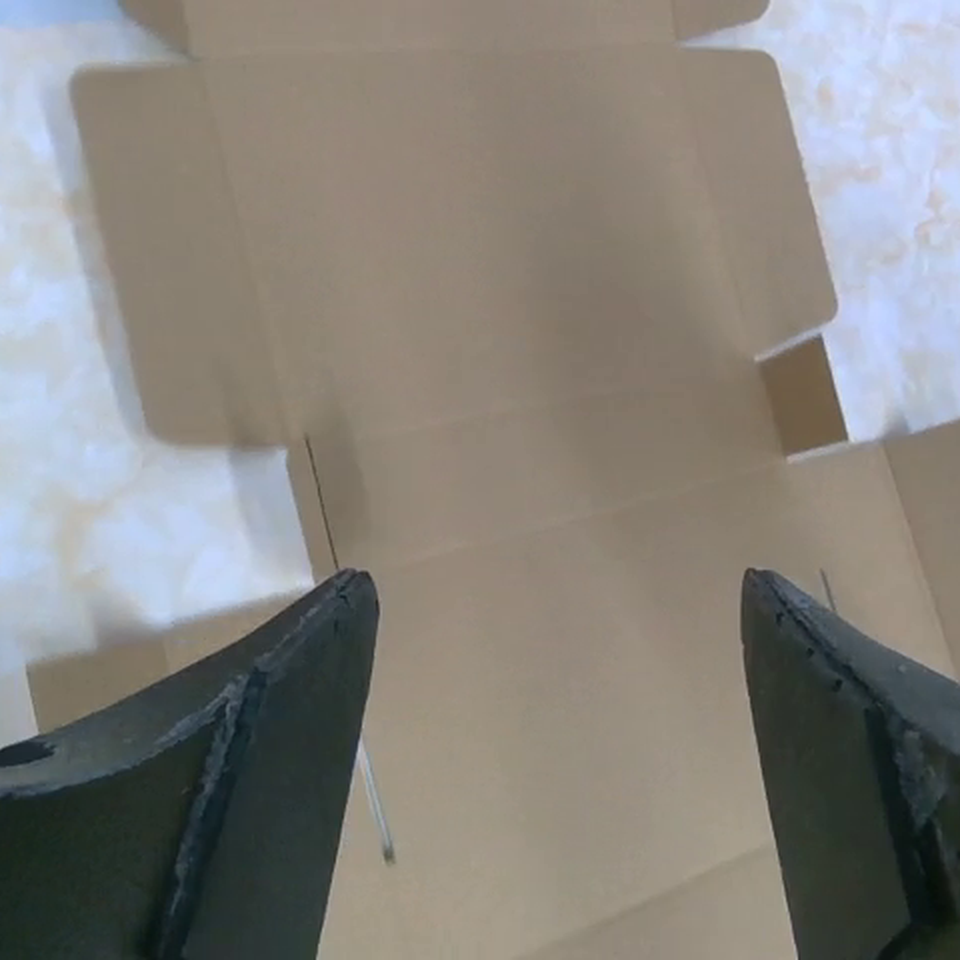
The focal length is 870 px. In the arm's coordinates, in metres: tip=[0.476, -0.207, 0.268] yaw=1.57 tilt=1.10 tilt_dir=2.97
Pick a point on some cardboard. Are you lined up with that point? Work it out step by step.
Cardboard: pixel (457, 209)
Spot straight below the gripper: (373, 634)
Offset right in the image: about 0.030 m
Offset up in the image: about 0.207 m
Image right, in the arm's axes = (cos(yaw), sin(yaw)) = (cos(1.57), sin(1.57)) = (0.001, 1.000)
Image up, in the arm's axes = (-sin(yaw), cos(yaw)) = (-1.000, 0.001)
Move = offset right * image right + offset up * image up = 0.030 * (0.001, 1.000) + 0.207 * (-1.000, 0.001) = (-0.207, 0.030) m
Target = tip + move = (0.476, -0.207) + (-0.207, 0.030) = (0.269, -0.177) m
Distance to move = sqrt((-0.207)^2 + 0.030^2) = 0.209 m
Lined up (within 0.02 m)? 0.209 >= 0.02, so no
